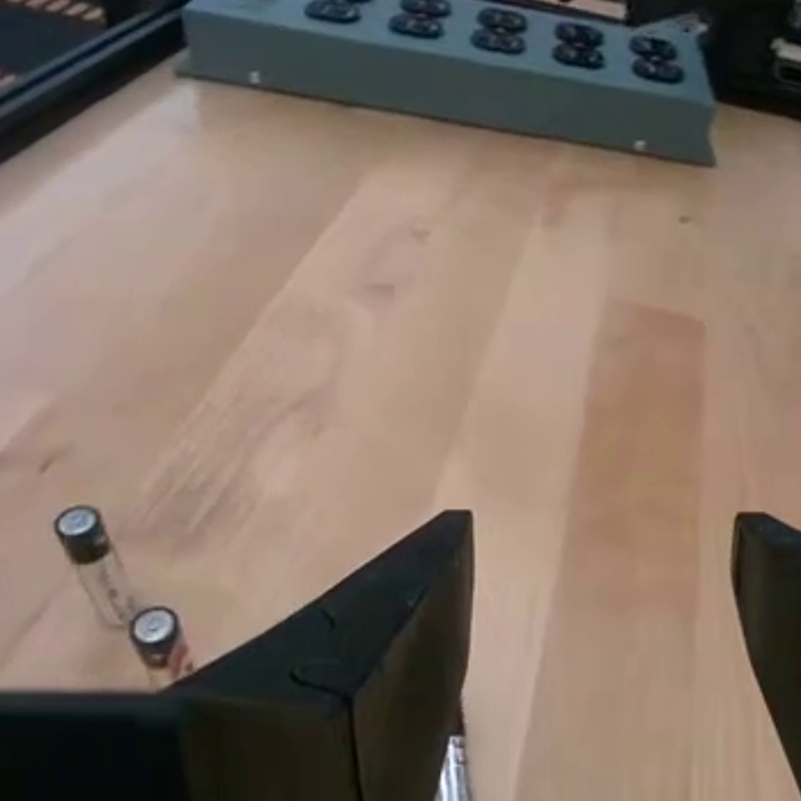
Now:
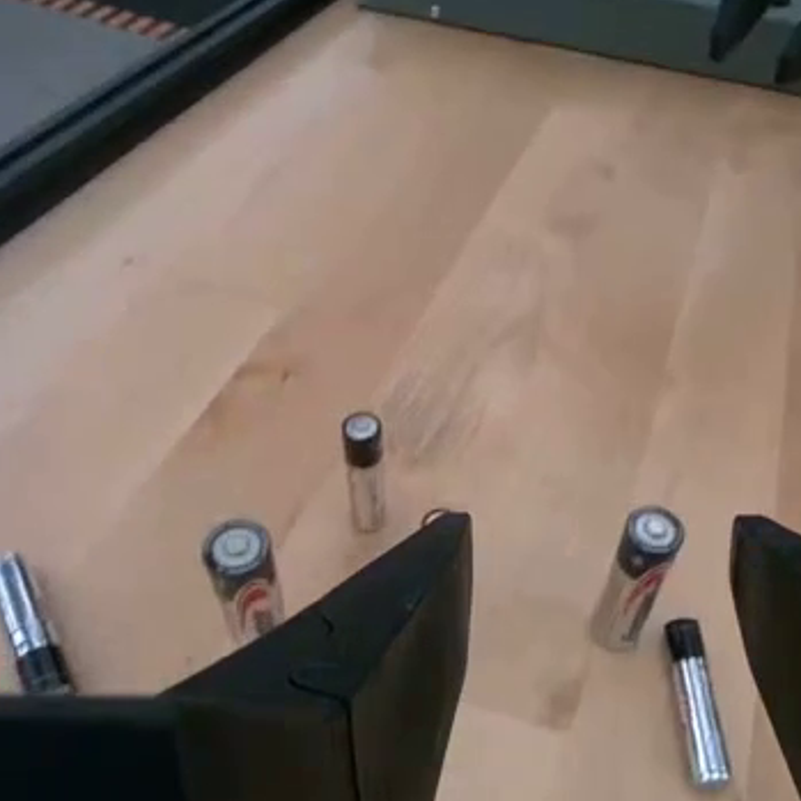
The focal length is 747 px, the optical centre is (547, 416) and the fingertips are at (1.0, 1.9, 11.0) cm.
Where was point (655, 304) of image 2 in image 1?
[455, 367]
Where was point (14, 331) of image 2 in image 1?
out of view
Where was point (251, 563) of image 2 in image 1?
out of view
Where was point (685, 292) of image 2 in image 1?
[486, 353]
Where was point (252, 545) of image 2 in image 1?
out of view
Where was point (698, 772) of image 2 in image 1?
out of view
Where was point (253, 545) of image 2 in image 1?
out of view
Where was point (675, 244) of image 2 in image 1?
[483, 304]
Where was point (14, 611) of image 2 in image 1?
out of view
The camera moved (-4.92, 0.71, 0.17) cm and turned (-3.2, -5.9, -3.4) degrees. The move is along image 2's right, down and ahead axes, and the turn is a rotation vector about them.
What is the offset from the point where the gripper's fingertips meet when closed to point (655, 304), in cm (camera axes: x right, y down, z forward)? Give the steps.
In image 1: (455, 367)
Lens distortion: small
With the camera's turn undone = (455, 367) rotated by (3.2, 5.9, 3.4) degrees = (536, 322)
Parallax in x = 536 - 655 = -119 px
Pixels from centre = 536 - 547 = -11 px
Depth = (focal length * move right - pixels from centre * move ahead) / parallax = (747 * (-4.92) - (-11) * 0.17) / (-119) = (-3675.24 - (-1.87)) / (-119) = -3673.37 / (-119) = 30.9 cm
Right of the camera = (x - centre x) * depth / focal length = (655 - 547) * 30.9 / 747 = 4.5 cm
Down from the camera = (y - centre y) * depth / focal length = (304 - 416) * 30.9 / 747 = -4.6 cm
Offset = (right, down, depth) - fingertips = (4.5, -4.6, 30.9) - (1.0, 1.9, 11.0) = (3.5, -6.5, 19.9) cm
Is that point where the fingertips would close? no
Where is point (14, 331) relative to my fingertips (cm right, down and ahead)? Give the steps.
In image 1: out of view, so can't triangulate
Depth ≈ 25.3 cm
Right of the camera ≈ -18.3 cm
Down from the camera ≈ -2.9 cm
Offset = (right, down, depth) - fingertips = (-18.3, -2.9, 25.3) - (1.0, 1.9, 11.0) = (-19.3, -4.8, 14.3) cm
Is that point where the fingertips would close? no
